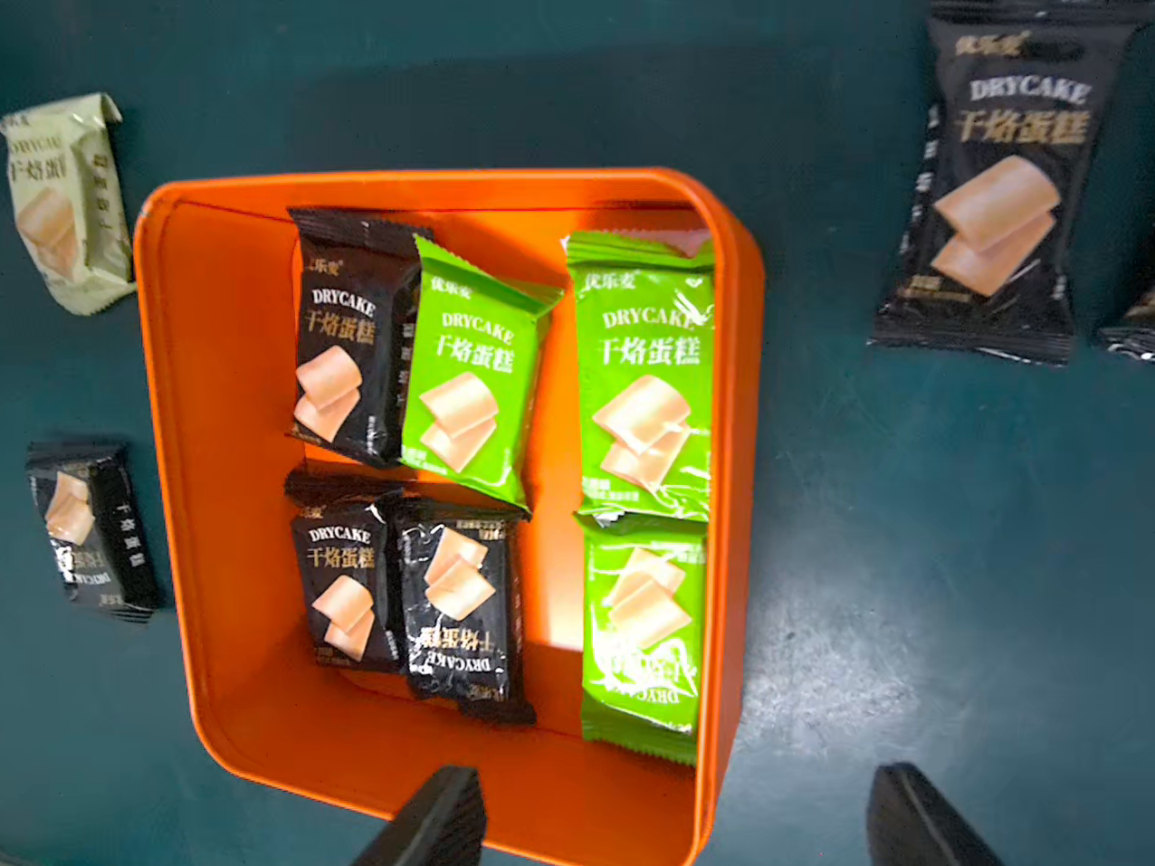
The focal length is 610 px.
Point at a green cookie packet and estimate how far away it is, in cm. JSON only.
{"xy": [482, 321], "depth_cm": 20.9}
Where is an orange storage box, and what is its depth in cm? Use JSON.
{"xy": [590, 807], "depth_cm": 20.7}
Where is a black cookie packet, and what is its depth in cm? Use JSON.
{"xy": [77, 476], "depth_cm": 27.8}
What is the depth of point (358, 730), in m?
0.239
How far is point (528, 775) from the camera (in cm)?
22.2
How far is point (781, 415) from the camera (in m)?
0.202
